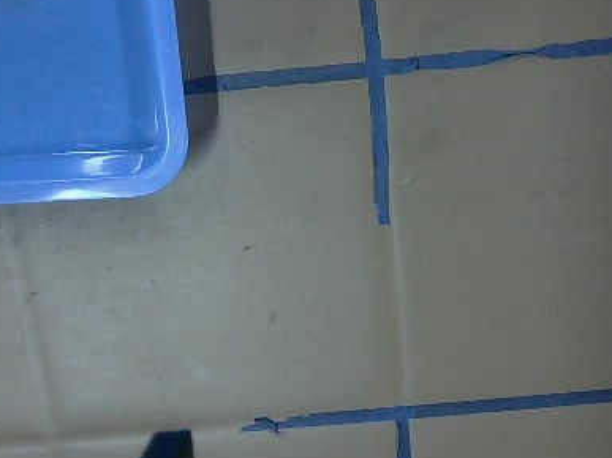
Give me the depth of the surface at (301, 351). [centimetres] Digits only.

51.1

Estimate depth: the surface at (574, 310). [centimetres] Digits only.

48.9

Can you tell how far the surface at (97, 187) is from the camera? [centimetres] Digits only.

45.4

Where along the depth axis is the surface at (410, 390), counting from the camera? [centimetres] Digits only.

51.5

